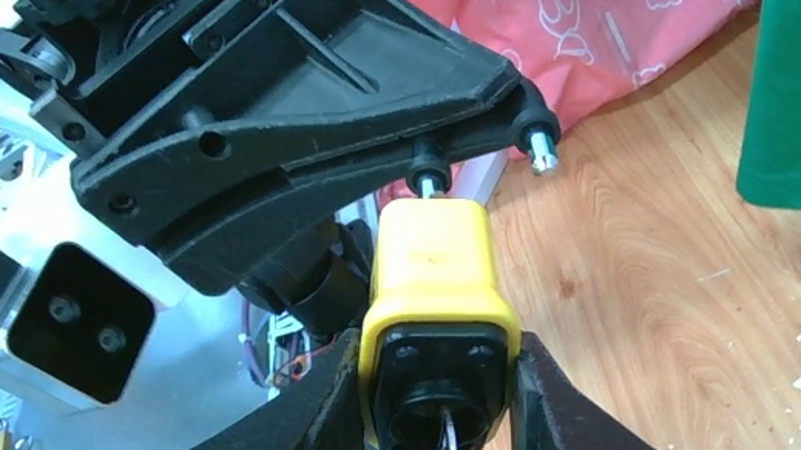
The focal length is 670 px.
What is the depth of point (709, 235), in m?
0.471
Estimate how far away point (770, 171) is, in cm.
30.5
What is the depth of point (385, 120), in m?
0.157
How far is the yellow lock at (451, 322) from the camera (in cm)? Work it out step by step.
Real size ≈ 2.7 cm
Opposite edges: (365, 322), (517, 322)
Apparent size = 517 − 365 = 152 px
Depth = focal length × real size / apparent size = 670 × 2.7 / 152 = 11.9 cm
